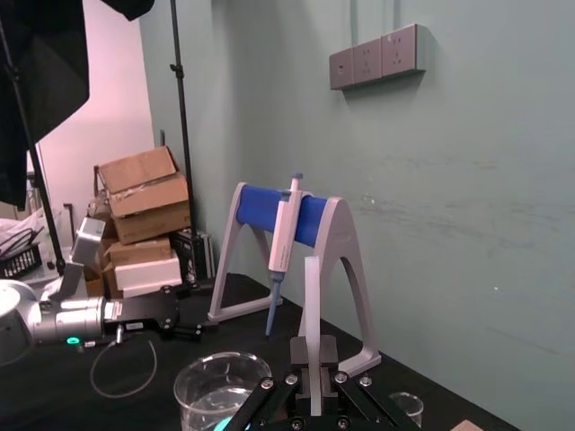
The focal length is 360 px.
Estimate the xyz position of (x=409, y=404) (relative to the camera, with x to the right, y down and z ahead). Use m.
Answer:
(0.138, 0.214, 0.410)

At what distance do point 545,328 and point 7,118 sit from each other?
4.905ft

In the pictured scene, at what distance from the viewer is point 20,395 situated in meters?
0.511

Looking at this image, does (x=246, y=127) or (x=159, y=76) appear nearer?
(x=246, y=127)

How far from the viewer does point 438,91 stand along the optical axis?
713 mm

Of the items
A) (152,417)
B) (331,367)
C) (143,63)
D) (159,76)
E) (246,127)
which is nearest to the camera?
(331,367)

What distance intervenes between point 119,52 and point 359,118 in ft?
6.885

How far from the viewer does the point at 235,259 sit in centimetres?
168.7

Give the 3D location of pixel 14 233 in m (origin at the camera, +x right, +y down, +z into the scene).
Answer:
(-0.920, 0.039, 1.167)

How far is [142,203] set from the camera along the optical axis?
69.77 inches

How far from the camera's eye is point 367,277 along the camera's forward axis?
961mm

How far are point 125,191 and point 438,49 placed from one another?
1551mm

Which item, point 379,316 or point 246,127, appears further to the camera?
point 246,127

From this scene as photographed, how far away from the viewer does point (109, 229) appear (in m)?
2.067

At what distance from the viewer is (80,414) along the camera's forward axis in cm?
46.7

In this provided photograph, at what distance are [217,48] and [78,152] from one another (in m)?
1.410

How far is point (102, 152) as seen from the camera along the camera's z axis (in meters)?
2.377

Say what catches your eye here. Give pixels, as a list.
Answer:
- stirring rod (311,304)
